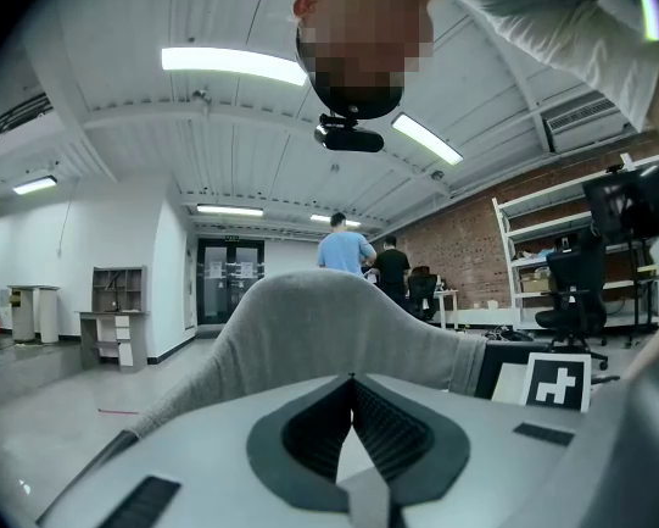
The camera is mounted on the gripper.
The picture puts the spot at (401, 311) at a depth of 1.2 ft.
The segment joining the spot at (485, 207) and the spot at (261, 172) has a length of 13.1 ft.
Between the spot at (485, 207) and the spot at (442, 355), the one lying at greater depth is the spot at (485, 207).
